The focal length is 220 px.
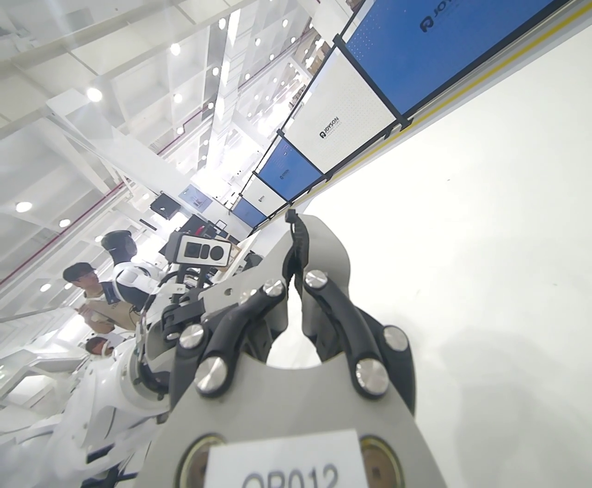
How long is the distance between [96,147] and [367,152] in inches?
221.01

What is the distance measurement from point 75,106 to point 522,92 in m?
6.28

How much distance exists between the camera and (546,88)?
0.26 metres

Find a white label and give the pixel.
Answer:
[282,462]

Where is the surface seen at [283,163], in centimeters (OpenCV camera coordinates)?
(-26.6, -119.3, 358.8)

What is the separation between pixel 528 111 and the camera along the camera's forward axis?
0.26 meters

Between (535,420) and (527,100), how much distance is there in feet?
1.17

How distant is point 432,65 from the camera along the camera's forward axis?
5.887 ft

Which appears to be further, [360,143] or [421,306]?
[360,143]

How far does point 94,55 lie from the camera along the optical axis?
13.172ft

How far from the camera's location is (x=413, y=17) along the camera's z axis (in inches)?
64.11

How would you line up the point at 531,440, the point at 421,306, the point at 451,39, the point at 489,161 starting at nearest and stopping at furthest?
the point at 531,440, the point at 421,306, the point at 489,161, the point at 451,39

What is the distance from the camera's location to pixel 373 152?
2500 mm

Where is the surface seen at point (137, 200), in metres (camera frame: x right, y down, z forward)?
(-4.797, -0.942, 6.095)

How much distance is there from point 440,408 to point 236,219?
607.9 cm

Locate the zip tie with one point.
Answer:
(292, 216)

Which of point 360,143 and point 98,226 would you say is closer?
point 360,143

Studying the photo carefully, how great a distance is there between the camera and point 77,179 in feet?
16.16

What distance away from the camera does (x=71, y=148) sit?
4329 millimetres
